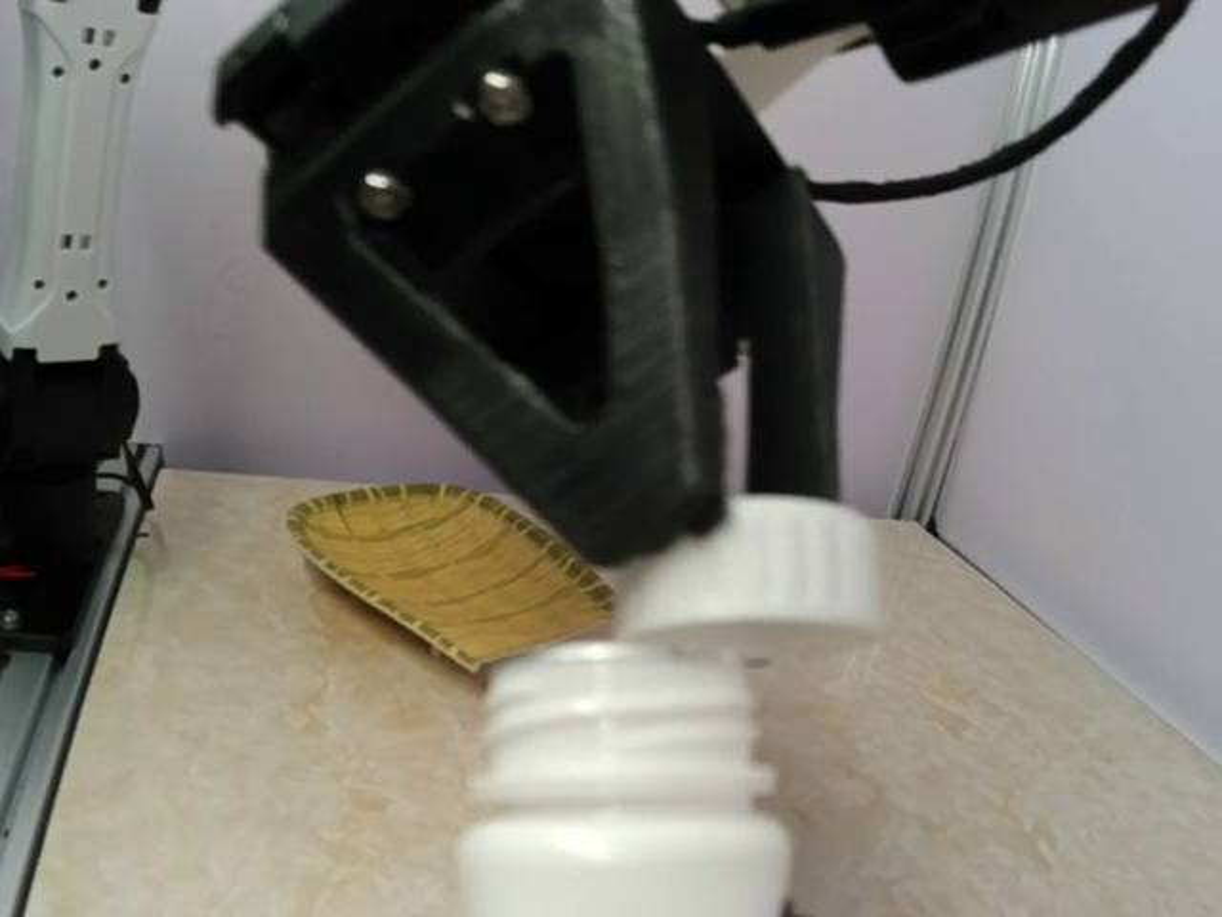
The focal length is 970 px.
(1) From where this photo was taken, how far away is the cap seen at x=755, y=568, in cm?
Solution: Approximately 9.3 cm.
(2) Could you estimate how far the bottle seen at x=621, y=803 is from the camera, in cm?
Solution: It's 7.8 cm away.
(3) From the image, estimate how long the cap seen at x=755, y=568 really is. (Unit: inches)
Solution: Probably 1.0 in.
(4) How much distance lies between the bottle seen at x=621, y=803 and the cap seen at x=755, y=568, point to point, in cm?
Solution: Best guess: 2.7 cm.
